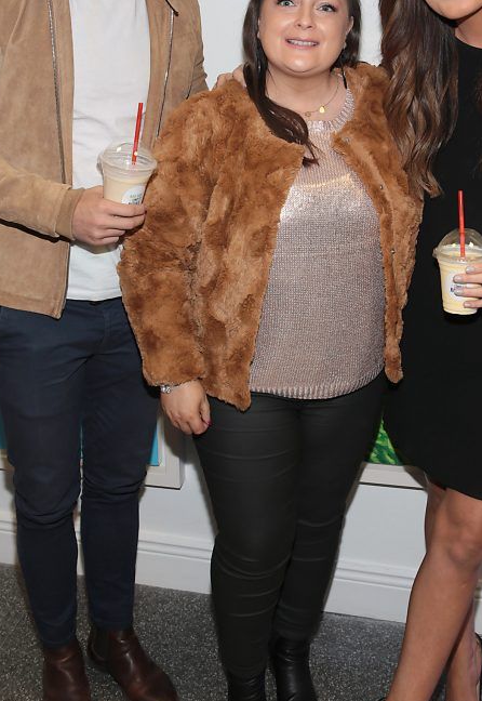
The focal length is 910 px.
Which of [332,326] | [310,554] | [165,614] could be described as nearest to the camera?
[332,326]

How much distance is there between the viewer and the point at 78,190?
1794 mm

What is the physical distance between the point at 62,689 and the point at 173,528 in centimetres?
66

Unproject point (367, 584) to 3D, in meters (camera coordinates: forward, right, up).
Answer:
(2.72, 0.38, -0.69)

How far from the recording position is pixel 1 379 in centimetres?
203

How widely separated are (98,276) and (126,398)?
0.33 m

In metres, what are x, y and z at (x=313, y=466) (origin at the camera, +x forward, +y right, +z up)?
(2.01, 0.16, -0.25)

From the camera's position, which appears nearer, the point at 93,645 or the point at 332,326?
the point at 332,326

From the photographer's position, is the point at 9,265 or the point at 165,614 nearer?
the point at 9,265

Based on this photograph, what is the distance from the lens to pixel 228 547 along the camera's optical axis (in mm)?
2024

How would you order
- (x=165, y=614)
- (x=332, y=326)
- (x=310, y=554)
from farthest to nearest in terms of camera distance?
1. (x=165, y=614)
2. (x=310, y=554)
3. (x=332, y=326)

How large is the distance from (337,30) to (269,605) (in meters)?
1.25

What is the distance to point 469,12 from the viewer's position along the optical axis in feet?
5.43

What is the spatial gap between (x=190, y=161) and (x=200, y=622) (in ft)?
4.92

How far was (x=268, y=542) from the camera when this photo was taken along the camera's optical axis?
199 centimetres

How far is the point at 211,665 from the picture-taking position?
2518 millimetres

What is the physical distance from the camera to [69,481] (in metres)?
2.14

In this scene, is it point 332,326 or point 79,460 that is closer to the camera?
point 332,326

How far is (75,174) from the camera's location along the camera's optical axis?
191 cm

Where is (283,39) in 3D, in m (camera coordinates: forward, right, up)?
(1.74, 0.08, 0.60)

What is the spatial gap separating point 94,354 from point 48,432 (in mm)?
200

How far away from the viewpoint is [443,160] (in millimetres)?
1771

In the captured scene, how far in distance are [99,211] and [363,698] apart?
4.81 feet
